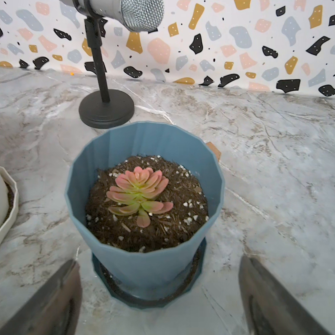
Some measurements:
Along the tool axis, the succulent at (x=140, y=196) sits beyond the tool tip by 111 millimeters.
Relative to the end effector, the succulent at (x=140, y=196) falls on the left.
